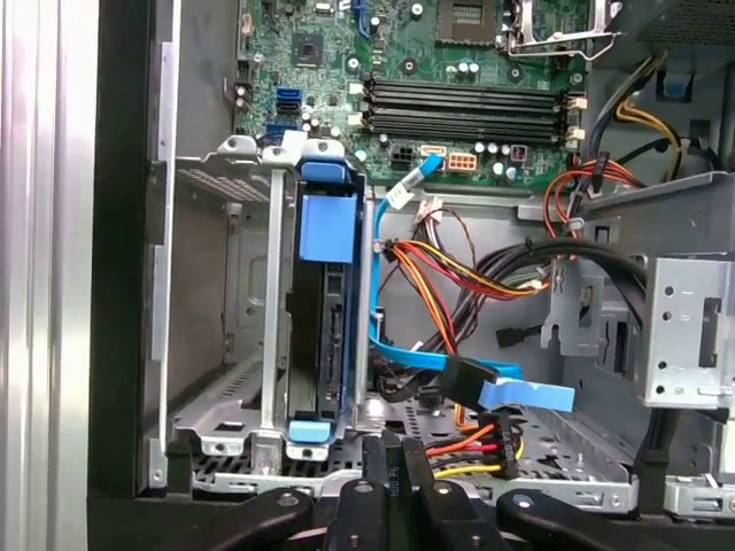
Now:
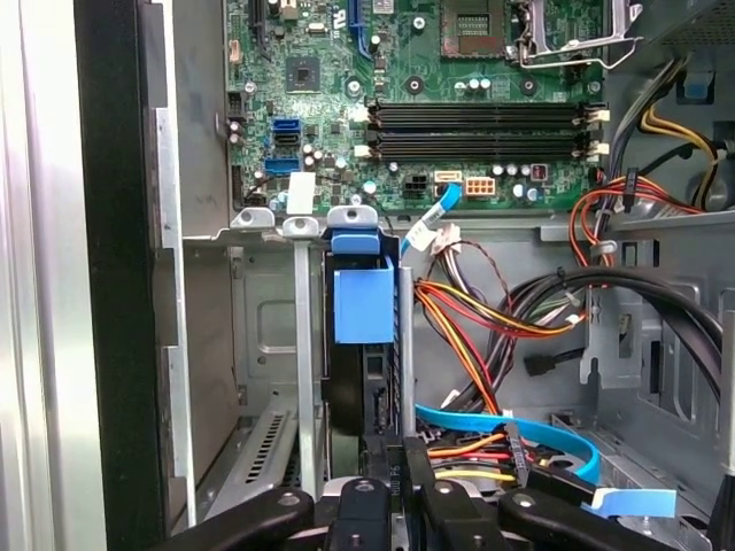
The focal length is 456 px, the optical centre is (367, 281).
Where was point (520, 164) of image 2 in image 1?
[501, 144]
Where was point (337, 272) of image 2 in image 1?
[305, 196]
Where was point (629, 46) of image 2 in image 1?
[608, 40]
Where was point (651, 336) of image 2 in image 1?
[618, 317]
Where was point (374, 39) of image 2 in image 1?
[374, 21]
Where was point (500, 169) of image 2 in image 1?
[481, 147]
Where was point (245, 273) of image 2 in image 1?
[241, 230]
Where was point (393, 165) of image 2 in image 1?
[383, 137]
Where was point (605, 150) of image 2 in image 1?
[581, 136]
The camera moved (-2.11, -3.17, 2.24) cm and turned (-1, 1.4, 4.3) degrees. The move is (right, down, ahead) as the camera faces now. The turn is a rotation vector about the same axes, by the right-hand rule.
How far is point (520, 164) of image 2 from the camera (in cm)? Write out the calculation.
Same point in image 1: (501, 144)
Lens distortion: small
Without the rotation = (501, 144) rotated by (1, -1.4, -4.3) degrees = (479, 127)
Parallax in x = 479 - 520 = -41 px
Pixels from centre = 479 - 367 = 112 px
Depth = (focal length * move right - pixels from centre * move ahead) / parallax = (456 * (-2.11) - 112 * 2.24) / (-41) = (-962.16 - 250.88) / (-41) = -1213.04 / (-41) = 29.6 cm
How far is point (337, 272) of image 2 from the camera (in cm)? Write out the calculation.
Same point in image 1: (305, 196)
Lens distortion: small
Without the rotation = (305, 196) rotated by (1, -1.4, -4.3) degrees = (287, 193)
Parallax in y = 193 - 272 = -79 px
Pixels from centre = 193 - 281 = -88 px
Depth = (focal length * move down - pixels from centre * move ahead) / parallax = (456 * (-3.17) - (-88) * 2.24) / (-79) = (-1445.52 - (-197.12)) / (-79) = -1248.4 / (-79) = 15.8 cm
